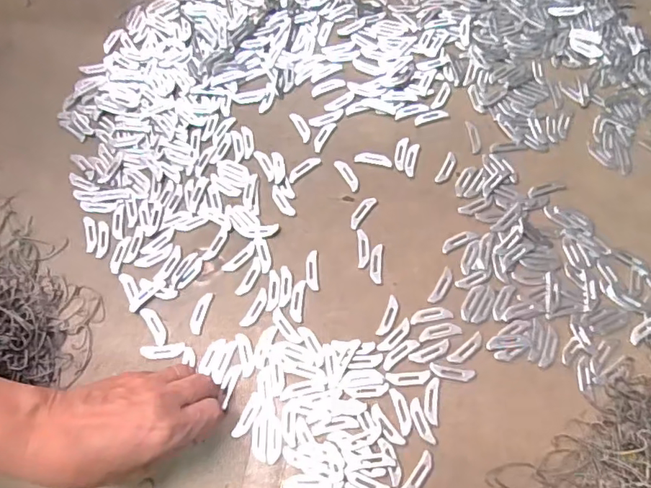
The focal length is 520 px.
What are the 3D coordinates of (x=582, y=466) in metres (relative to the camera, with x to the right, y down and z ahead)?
(0.187, 0.162, 0.378)

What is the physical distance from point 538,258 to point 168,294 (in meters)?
0.316

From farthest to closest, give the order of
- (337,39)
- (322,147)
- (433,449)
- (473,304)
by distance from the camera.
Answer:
(337,39)
(322,147)
(473,304)
(433,449)

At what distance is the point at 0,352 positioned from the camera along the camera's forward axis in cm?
41.2

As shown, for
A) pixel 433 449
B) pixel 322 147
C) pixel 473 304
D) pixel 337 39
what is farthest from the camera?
pixel 337 39

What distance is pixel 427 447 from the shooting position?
38.8cm

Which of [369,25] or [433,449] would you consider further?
[369,25]

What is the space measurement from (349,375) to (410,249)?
0.120 metres

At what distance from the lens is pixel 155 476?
385 mm

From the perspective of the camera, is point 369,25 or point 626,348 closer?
point 626,348

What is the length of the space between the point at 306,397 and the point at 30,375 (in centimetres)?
22.0

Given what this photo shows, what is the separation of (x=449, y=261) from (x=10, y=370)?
36.7 cm

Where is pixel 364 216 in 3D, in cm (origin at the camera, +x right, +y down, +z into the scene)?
(3.4, -2.5, 46.4)

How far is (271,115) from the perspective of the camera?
50.9 centimetres

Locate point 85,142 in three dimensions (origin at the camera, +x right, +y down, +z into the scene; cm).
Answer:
(-23.1, -9.7, 50.1)

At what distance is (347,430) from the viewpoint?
393mm

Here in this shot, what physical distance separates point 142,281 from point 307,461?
0.201 m

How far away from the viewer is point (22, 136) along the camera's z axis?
19.99 inches

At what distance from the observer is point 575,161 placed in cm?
47.8

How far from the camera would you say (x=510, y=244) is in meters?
0.448

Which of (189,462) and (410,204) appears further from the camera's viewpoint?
(410,204)

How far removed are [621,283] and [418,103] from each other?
242 mm

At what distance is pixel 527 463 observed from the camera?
38.2 centimetres
